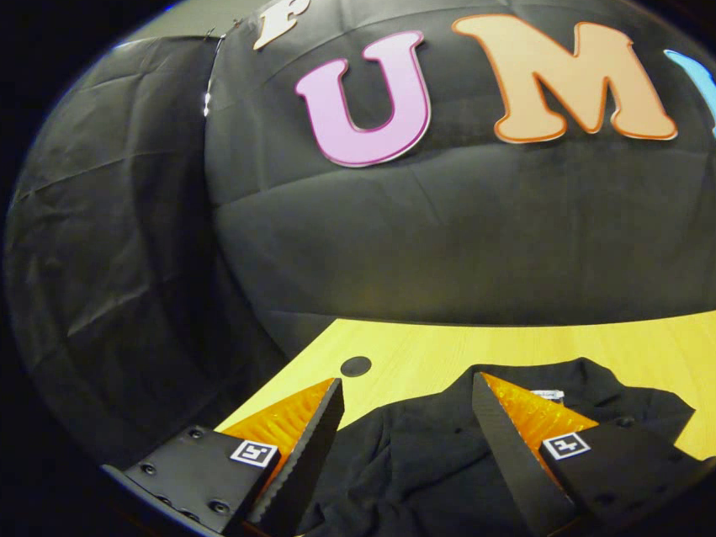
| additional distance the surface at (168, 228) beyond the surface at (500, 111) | 0.30 m. |
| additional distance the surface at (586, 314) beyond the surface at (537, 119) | 0.06 m. |
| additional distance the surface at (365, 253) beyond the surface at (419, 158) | 0.12 m. |
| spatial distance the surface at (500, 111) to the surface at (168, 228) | 0.85 m. |
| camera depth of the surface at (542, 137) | 0.34 m. |
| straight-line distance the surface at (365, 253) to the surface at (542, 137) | 0.43 m. |
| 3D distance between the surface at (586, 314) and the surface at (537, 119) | 0.42 m. |
